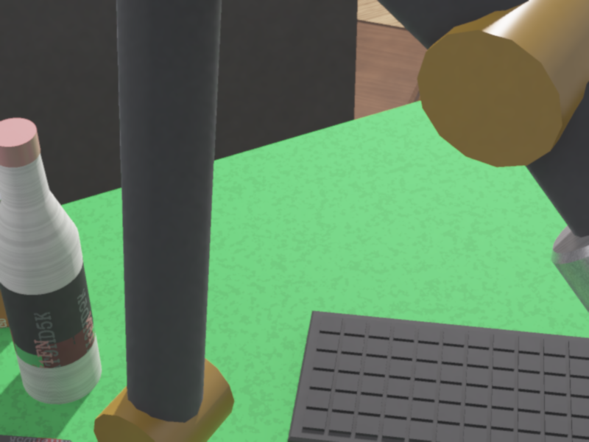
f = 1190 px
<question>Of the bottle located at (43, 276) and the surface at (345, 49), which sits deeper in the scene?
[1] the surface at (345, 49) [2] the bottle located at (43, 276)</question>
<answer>[1]</answer>
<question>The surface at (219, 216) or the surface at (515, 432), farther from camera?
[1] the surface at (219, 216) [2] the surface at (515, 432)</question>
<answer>[1]</answer>
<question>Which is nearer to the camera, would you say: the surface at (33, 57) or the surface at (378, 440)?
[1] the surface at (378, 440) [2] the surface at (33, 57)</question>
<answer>[1]</answer>
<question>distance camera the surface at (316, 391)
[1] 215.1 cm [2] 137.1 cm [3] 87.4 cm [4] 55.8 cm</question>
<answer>[3]</answer>
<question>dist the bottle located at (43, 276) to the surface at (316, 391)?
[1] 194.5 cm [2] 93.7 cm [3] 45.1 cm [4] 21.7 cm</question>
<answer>[4]</answer>
